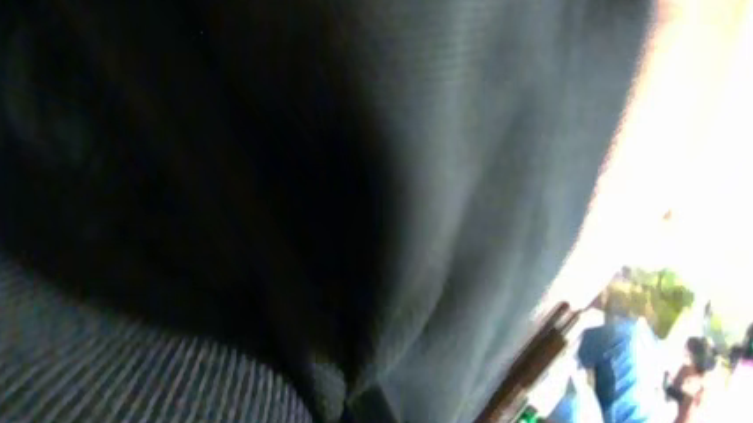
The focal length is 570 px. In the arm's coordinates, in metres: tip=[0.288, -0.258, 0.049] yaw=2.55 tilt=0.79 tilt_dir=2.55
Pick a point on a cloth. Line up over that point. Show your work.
Cloth: at (187, 103)
Going straight down, the gripper lands at: (180, 275)
Error right in the picture ≈ 0.013 m
Error up in the picture ≈ 0.031 m
Picture right, in the arm's axes = (cos(yaw), sin(yaw)) = (cos(2.55), sin(2.55)) = (-0.830, 0.558)
Picture up, in the arm's axes = (-sin(yaw), cos(yaw)) = (-0.558, -0.830)
Move = error right · picture right + error up · picture up = 0.013 · (-0.830, 0.558) + 0.031 · (-0.558, -0.830) = (-0.028, -0.018) m
Goal = tip + move = (0.288, -0.258) + (-0.028, -0.018) = (0.260, -0.276) m
Distance to move = √((-0.028)² + (-0.018)²) = 0.033 m
Lined up to begin with (within 0.02 m)? 0.033 ≥ 0.02, so no
